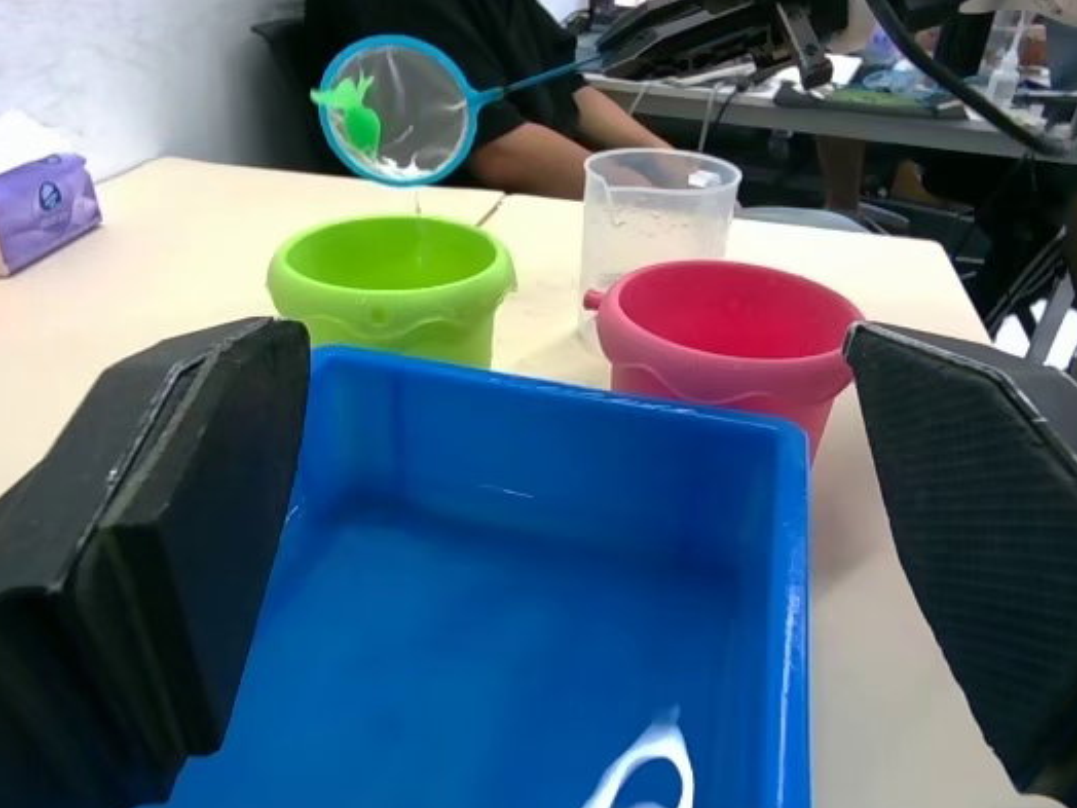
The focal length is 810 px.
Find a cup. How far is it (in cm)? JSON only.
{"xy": [658, 223], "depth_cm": 40.4}
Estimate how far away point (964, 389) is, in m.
0.07
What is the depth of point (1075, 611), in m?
0.06
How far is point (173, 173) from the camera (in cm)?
80.5
